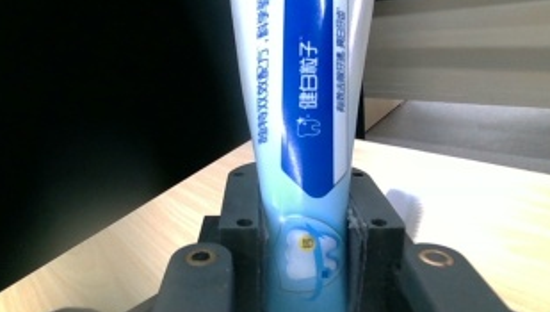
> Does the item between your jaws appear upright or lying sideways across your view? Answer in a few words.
upright in view
> What's the z-distance of the point at (513, 86) from the camera?
approximately 1.3 metres
> Is the point at (474, 70) located more distant from the camera compared to the point at (276, 148)? Write 1 for yes and 0 for no.
1
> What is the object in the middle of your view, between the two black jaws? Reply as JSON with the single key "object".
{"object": "toothpaste tube"}
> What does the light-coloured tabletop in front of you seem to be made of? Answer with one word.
wood
